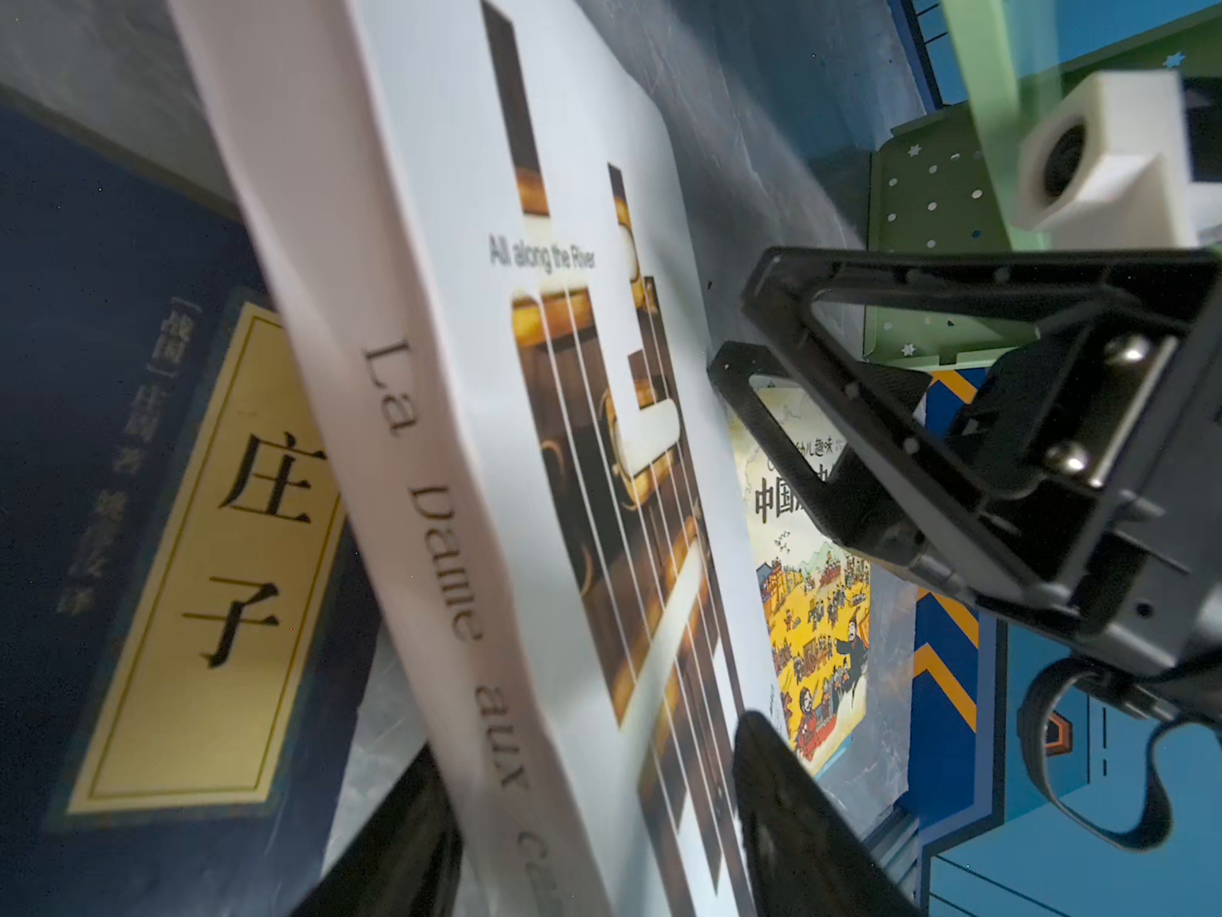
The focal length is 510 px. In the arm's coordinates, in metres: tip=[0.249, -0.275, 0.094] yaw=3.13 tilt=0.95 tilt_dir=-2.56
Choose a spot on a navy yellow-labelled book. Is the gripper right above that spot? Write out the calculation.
Navy yellow-labelled book: at (50, 396)
Going straight down, the gripper lands at: (609, 740)
Error right in the image ~ -0.069 m
Error up in the image ~ 0.059 m
Image right, in the arm's axes = (cos(yaw), sin(yaw)) = (cos(3.13), sin(3.13)) = (-1.000, 0.012)
Image up, in the arm's axes = (-sin(yaw), cos(yaw)) = (-0.012, -1.000)
Move = error right * image right + error up * image up = -0.069 * (-1.000, 0.012) + 0.059 * (-0.012, -1.000) = (0.068, -0.060) m
New position = tip + move = (0.249, -0.275) + (0.068, -0.060) = (0.317, -0.335) m
Length of the move = sqrt(0.068**2 + (-0.060)**2) = 0.091 m
Lined up (within 0.02 m)? 0.091 >= 0.02, so no
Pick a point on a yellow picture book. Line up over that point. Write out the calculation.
Yellow picture book: at (812, 603)
Going straight down, the gripper lands at: (609, 740)
Error right in the image ~ 0.261 m
Error up in the image ~ -0.041 m, after correcting for the viewing angle (in raw pixels, the point is above the landing spot)
Image right, in the arm's axes = (cos(yaw), sin(yaw)) = (cos(3.13), sin(3.13)) = (-1.000, 0.012)
Image up, in the arm's axes = (-sin(yaw), cos(yaw)) = (-0.012, -1.000)
Move = error right * image right + error up * image up = 0.261 * (-1.000, 0.012) + (-0.041) * (-0.012, -1.000) = (-0.261, 0.044) m
New position = tip + move = (0.249, -0.275) + (-0.261, 0.044) = (-0.012, -0.231) m
Length of the move = sqrt((-0.261)**2 + 0.044**2) = 0.265 m
Lined up before the move (within 0.02 m)? 0.265 >= 0.02, so no
